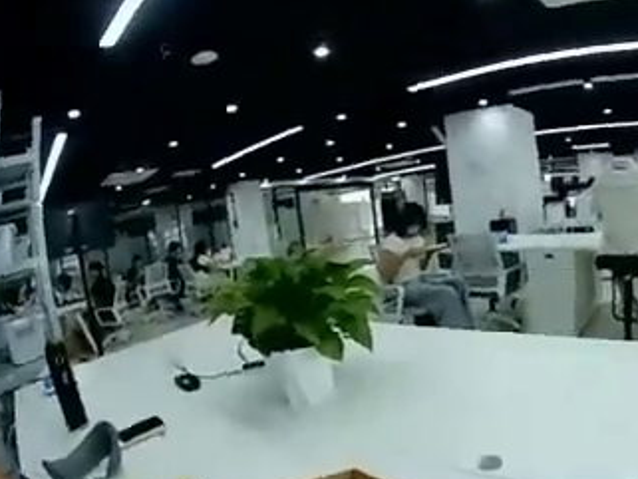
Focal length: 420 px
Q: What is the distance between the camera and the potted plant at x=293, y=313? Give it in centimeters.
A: The camera is 80.1 centimeters from the potted plant at x=293, y=313.
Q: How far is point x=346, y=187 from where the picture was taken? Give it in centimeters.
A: About 556.1 centimeters.
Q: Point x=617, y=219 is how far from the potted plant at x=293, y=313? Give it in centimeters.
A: ~221.8 centimeters
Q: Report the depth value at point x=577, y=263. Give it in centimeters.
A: 269.9 centimeters or so.
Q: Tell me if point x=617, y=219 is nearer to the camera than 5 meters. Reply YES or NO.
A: YES.
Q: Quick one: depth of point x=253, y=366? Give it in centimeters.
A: Estimated at 114.4 centimeters.
